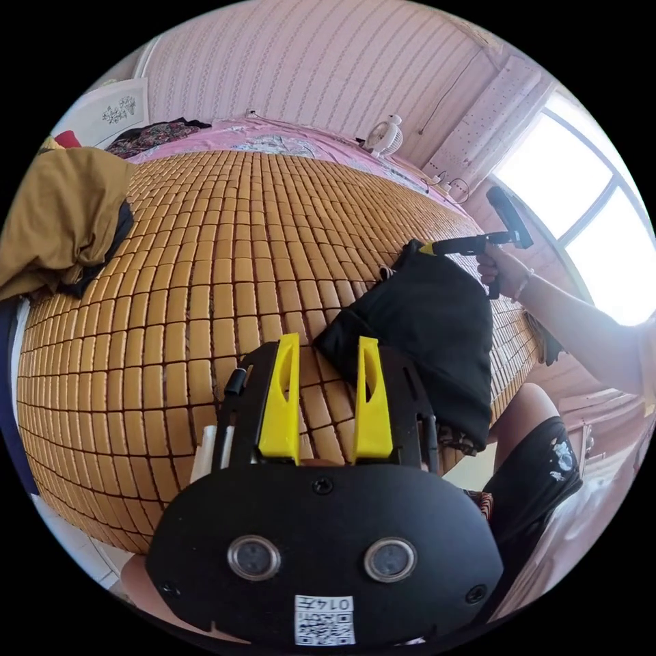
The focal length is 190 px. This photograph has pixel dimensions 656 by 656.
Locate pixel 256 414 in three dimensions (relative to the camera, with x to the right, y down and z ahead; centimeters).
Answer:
(-3.0, 3.2, 7.0)

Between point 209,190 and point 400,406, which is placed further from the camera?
point 209,190

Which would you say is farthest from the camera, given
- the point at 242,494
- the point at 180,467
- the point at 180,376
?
the point at 180,376

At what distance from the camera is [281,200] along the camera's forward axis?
11.95 inches

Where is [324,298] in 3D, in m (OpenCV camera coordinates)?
(-0.009, -0.044, 0.230)

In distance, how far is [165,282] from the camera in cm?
16.3

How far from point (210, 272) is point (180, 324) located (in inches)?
2.74

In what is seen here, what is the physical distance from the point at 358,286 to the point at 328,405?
162mm

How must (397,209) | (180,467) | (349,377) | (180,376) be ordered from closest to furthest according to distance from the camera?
(180,467) < (180,376) < (349,377) < (397,209)

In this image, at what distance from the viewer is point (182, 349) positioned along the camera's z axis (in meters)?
0.148

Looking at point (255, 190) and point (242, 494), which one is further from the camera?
point (255, 190)

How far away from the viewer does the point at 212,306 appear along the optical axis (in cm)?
17.7

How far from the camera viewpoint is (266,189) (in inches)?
12.09

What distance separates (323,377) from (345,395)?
2.9 cm

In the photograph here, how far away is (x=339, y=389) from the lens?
7.42 inches

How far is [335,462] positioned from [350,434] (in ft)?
0.100

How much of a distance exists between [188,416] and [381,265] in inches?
13.10

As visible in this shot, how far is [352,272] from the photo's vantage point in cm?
27.0

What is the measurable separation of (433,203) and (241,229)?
89.1 centimetres

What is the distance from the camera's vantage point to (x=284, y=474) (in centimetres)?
4.8

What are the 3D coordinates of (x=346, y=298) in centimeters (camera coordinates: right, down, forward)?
(2.0, -4.7, 24.4)

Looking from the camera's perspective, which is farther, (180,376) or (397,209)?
(397,209)

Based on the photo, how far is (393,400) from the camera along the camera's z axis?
7.8 cm
